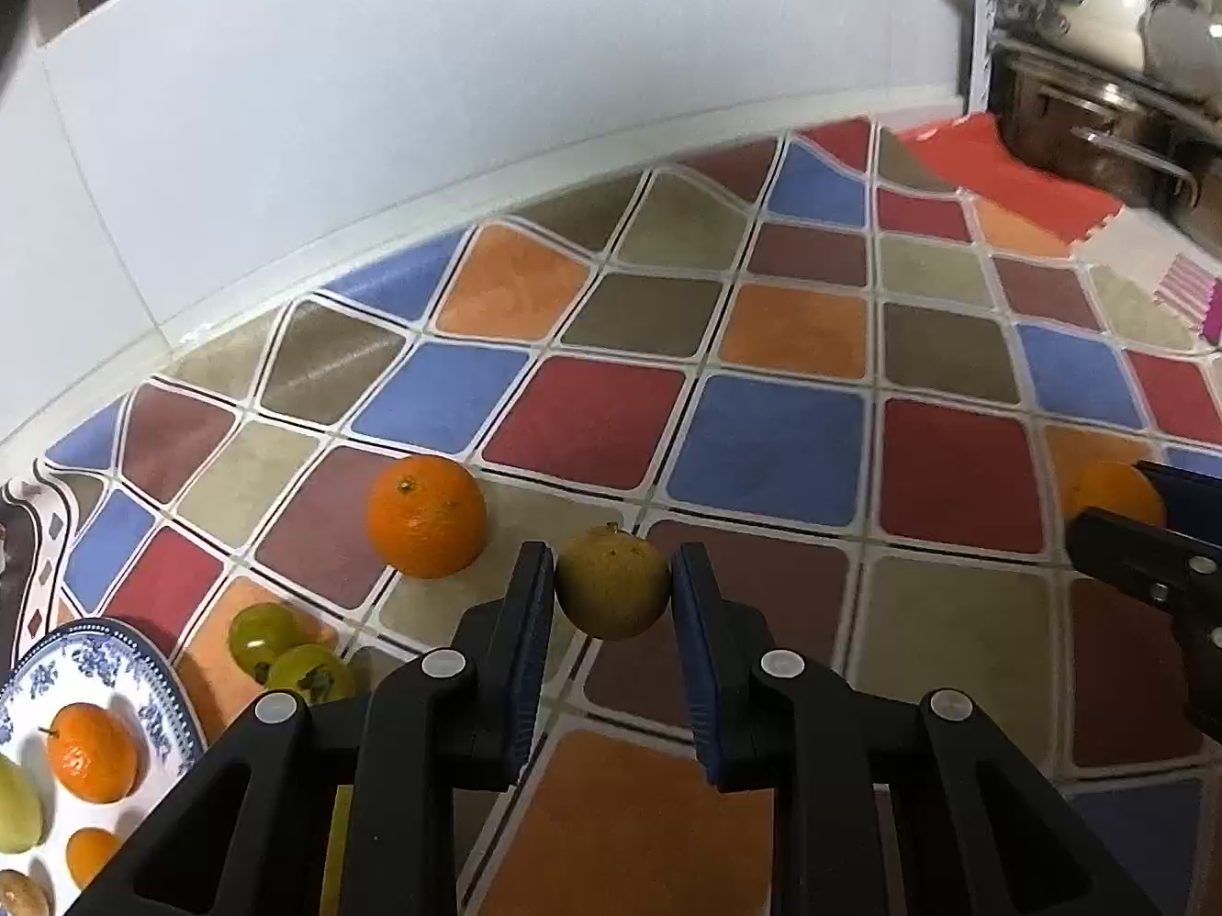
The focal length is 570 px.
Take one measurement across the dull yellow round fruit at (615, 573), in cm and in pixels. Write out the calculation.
Real span ≈ 2.4 cm
Edge pixels: (586, 631), (635, 536)
Apparent span = √((635 - 586)² + (631 - 536)²) = 107 px
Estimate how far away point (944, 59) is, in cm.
41.3
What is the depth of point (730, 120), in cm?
35.1
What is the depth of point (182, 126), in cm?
19.6
